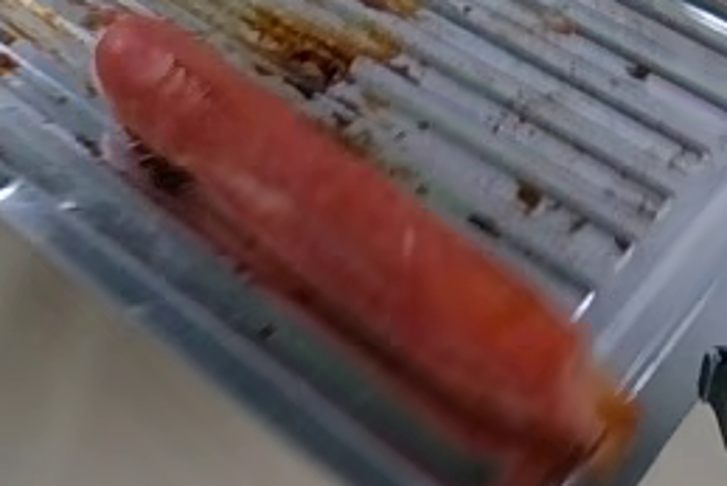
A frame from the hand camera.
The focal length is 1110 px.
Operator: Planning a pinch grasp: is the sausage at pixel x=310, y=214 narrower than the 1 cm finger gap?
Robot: no
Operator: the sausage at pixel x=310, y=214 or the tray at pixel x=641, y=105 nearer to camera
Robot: It looks like the sausage is nearer.
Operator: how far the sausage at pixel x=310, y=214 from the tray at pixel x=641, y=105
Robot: 7.3 cm or so.
